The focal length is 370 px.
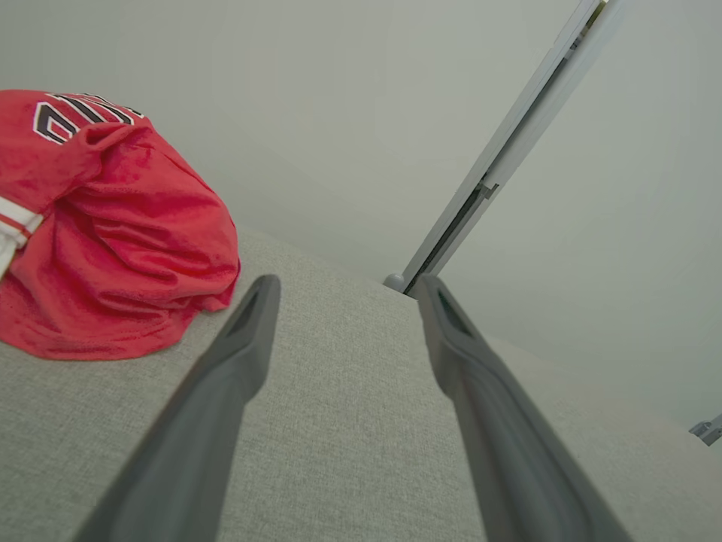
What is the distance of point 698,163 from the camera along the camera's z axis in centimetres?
70.9

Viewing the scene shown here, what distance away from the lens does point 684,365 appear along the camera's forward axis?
94.1 cm

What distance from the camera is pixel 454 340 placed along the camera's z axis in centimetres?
8.2

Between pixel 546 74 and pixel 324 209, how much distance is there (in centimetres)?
46.5

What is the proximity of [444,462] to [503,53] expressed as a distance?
0.651m

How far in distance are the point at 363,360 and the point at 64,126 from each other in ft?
0.943

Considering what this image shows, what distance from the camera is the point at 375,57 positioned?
2.036 ft

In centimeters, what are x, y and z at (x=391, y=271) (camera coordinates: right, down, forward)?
(6.9, 0.1, 80.3)

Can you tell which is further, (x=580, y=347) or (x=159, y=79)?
(x=580, y=347)

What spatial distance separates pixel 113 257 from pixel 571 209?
2.639 feet

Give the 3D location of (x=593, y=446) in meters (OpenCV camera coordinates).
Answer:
(0.256, 0.192, 0.381)

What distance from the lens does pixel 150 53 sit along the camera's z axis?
602mm

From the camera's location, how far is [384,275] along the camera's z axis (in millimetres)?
803

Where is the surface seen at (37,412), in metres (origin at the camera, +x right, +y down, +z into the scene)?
(-0.163, 0.071, 0.174)

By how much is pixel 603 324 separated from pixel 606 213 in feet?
0.961

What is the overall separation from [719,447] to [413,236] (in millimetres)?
1208

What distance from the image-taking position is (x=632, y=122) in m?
0.679

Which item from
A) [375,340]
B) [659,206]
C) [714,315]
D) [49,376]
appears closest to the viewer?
[49,376]

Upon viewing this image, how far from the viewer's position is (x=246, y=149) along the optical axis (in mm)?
679

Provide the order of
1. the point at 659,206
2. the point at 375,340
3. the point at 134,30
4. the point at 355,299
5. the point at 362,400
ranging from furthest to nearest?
the point at 659,206, the point at 134,30, the point at 355,299, the point at 375,340, the point at 362,400

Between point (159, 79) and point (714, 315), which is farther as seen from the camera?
point (714, 315)

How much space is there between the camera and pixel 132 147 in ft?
0.841

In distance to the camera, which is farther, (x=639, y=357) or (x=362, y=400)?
(x=639, y=357)
